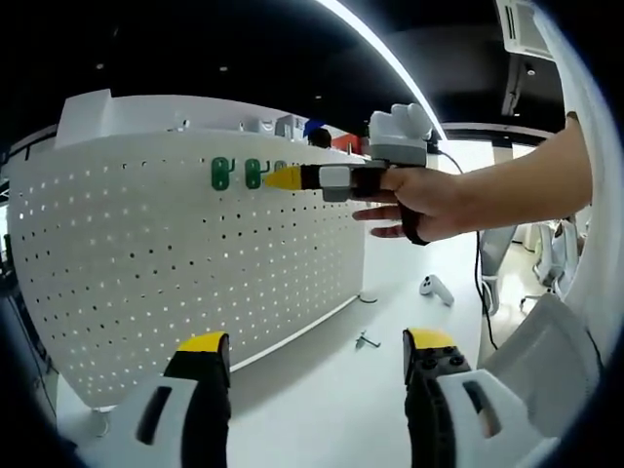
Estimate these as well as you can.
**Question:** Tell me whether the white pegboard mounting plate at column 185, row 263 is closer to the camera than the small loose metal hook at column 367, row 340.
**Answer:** yes

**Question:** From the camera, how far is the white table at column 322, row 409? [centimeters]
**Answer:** 21.7 cm

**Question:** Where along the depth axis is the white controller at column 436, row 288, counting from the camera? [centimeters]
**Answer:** 49.4 cm

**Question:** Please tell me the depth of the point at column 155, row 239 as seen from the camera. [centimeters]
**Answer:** 19.0 cm

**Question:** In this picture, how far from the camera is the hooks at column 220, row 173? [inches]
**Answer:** 9.5 in

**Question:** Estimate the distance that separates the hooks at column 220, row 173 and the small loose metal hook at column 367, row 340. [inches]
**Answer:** 15.2 in

